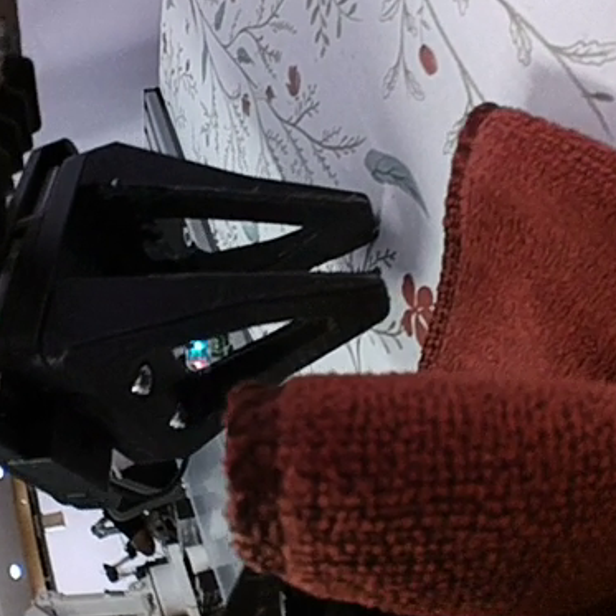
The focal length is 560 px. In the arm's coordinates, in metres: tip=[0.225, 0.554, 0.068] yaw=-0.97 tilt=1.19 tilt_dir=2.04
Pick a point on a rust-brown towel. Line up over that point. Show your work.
Rust-brown towel: pixel (585, 492)
Spot straight below the gripper: (525, 487)
Gap right in the picture ≈ 0.041 m
Gap up in the picture ≈ 0.044 m
Picture right, in the arm's axes = (cos(yaw), sin(yaw)) = (cos(-0.97), sin(-0.97)) = (0.565, -0.825)
Picture up, in the arm's axes = (-sin(yaw), cos(yaw)) = (0.825, 0.565)
Move = gap right × picture right + gap up × picture up = 0.041 × (0.565, -0.825) + 0.044 × (0.825, 0.565) = (0.059, -0.009) m
Goal = tip + move = (0.225, 0.554) + (0.059, -0.009) = (0.284, 0.545) m
Length of the move = √(0.059² + (-0.009)²) = 0.060 m
Lined up before the move (within 0.02 m)? 0.060 ≥ 0.02, so no
